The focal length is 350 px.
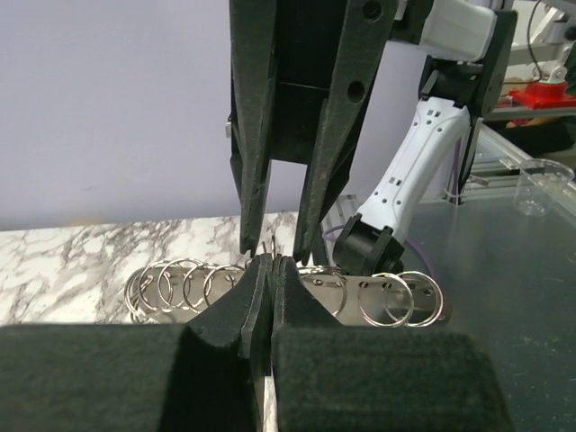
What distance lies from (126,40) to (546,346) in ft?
2.608

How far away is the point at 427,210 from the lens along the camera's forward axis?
2.442 ft

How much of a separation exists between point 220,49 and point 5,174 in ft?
1.715

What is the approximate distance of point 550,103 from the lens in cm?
112.7

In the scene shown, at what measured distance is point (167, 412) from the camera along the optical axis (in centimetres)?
3.2

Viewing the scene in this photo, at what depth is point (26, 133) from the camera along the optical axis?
676mm

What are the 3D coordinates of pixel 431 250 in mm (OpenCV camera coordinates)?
(257, 55, 643)

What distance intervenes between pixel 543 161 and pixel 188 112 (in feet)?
2.337

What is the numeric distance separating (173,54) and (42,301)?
475mm

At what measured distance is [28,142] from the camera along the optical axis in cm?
68.7

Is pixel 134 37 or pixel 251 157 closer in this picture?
pixel 251 157

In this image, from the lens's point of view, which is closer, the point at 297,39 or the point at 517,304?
the point at 297,39

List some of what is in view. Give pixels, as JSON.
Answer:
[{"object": "clear cup", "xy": [538, 187]}]

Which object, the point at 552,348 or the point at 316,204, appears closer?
the point at 316,204

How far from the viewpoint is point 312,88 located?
0.183 m

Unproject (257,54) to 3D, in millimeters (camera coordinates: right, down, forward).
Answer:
(-15, -74, 156)

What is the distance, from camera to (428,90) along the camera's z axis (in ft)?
1.537

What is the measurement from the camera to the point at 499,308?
52.9cm
